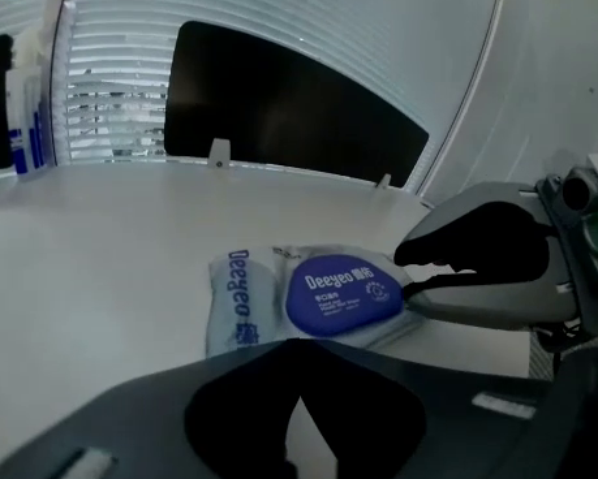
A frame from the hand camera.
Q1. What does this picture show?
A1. A gripper's view of a packet of Deeyeo wipes with a blue lid, with another gripper at the right touching it and a dark screen and window blinds behind.

Q2. What distance separates pixel (227, 280) from the camera? Answer in metres. No need to be exact.
A2. 0.14

Q3. Give the depth of pixel (263, 109) relative to the camera. Answer in metres. No need to be exact.
A3. 0.33

Q4. Which would the camera see as farther away: the dark monitor located at (287, 96) or the round blue lid located at (343, 297)?
A4. dark monitor

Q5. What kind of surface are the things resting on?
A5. They are on a plain white tabletop.

Q6. What's the range from the camera to pixel (309, 206)? Answer in metres. No need to be exact.
A6. 0.33

